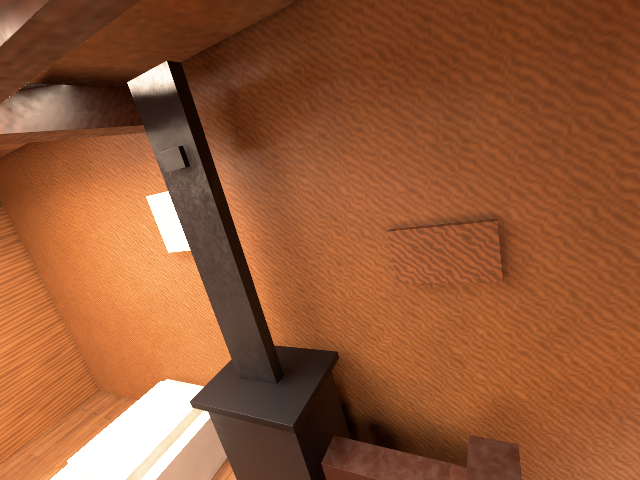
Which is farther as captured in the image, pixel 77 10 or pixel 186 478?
pixel 186 478

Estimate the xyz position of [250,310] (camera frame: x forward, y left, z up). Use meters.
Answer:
(1.747, 0.378, -0.383)

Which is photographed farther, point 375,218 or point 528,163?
point 375,218

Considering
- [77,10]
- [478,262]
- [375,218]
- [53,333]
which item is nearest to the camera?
[77,10]

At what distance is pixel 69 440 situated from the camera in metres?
3.50

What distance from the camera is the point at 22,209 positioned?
134.63 inches

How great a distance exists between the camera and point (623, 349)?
4.682ft

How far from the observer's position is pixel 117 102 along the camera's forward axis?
1.85 metres

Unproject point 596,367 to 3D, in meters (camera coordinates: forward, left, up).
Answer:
(1.502, -1.293, -0.596)

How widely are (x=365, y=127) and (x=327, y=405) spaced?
1626mm

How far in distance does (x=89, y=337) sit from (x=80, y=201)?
188.6cm

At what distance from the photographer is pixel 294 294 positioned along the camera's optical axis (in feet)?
7.10

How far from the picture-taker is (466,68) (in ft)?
4.30

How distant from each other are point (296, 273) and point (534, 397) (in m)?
1.47

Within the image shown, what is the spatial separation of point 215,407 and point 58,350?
3372mm

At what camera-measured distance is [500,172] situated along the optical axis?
1390mm

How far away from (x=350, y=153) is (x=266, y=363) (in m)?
1.26

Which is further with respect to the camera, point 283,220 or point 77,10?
point 283,220

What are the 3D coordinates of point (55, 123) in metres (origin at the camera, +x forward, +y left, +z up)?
(1.576, 1.297, 0.571)

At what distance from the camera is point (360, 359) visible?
211.5cm

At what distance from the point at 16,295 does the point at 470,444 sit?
466.6 centimetres

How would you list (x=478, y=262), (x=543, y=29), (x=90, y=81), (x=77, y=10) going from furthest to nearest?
1. (x=90, y=81)
2. (x=478, y=262)
3. (x=543, y=29)
4. (x=77, y=10)

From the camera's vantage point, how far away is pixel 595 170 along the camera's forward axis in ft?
4.10
